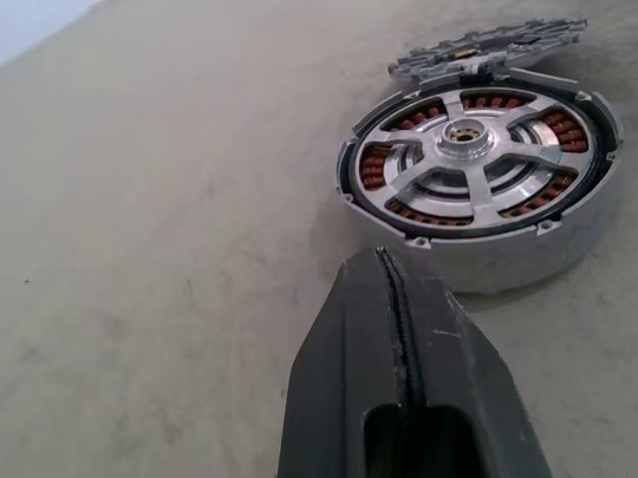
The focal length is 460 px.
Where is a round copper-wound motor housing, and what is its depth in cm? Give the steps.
Position in the image: (481, 176)
Endpoints: (341, 198), (617, 168)
Apparent size = √((617 − 341)² + (198 − 168)²) = 278 px
Actual size ≈ 8.7 cm
Depth = focal length × actual size ÷ apparent size = 460 × 8.7 ÷ 278 = 14.4 cm
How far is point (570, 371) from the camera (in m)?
0.115
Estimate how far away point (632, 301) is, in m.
0.123
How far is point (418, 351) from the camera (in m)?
0.065
